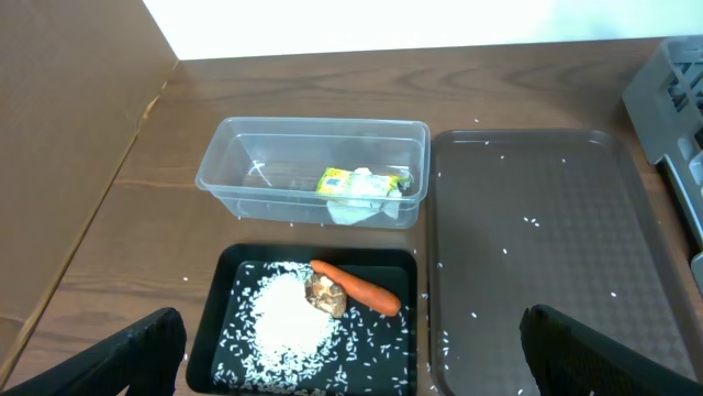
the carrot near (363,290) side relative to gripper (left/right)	right
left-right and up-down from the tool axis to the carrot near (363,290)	11 millimetres right, then 235 millimetres down
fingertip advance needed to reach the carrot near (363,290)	288 millimetres
